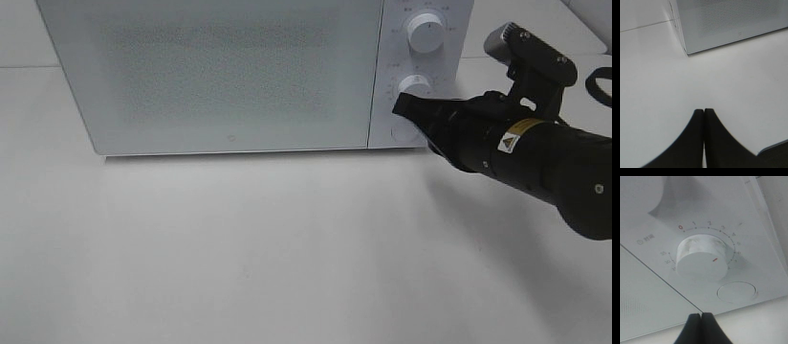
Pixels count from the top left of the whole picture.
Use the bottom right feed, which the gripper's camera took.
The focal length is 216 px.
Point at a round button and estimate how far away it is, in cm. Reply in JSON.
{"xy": [736, 292], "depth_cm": 19.9}
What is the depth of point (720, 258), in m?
0.14
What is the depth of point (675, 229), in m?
0.14
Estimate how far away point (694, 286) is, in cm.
19.2
